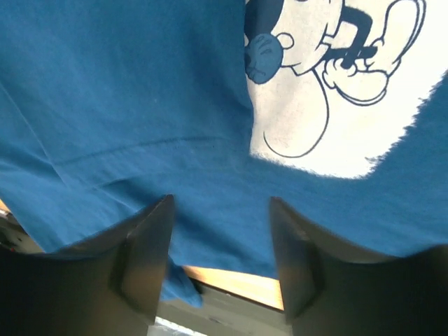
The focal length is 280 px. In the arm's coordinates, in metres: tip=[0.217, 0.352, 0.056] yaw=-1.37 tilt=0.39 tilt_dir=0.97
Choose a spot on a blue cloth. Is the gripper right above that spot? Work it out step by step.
Blue cloth: at (124, 101)
Where the gripper would land: (238, 161)
Gap right in the image ≈ -0.074 m
Gap up in the image ≈ 0.036 m
Image right, in the arm's axes = (cos(yaw), sin(yaw)) = (cos(-1.37), sin(-1.37)) = (0.199, -0.980)
Image up, in the arm's axes = (-sin(yaw), cos(yaw)) = (0.980, 0.199)
Move = gap right · image right + gap up · image up = -0.074 · (0.199, -0.980) + 0.036 · (0.980, 0.199) = (0.021, 0.080) m
Target = tip + move = (0.217, 0.352) + (0.021, 0.080) = (0.238, 0.432) m
Distance to move = √(0.021² + 0.080²) = 0.083 m
Lined up (within 0.02 m)? 0.083 ≥ 0.02, so no
